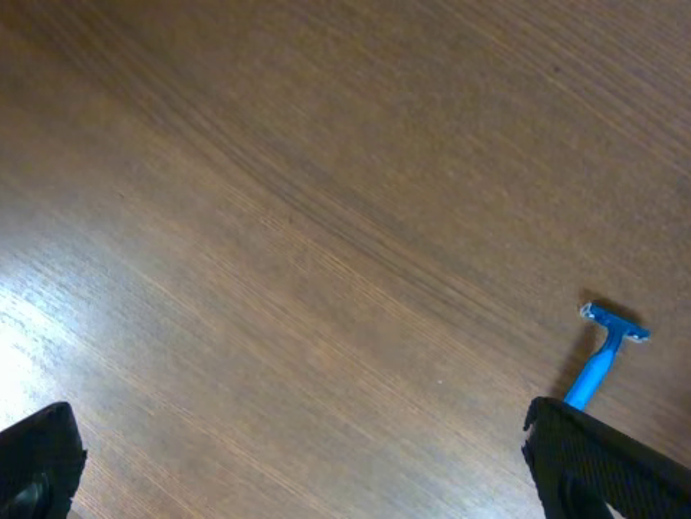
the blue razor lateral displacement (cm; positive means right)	+20.8
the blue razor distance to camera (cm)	30.7
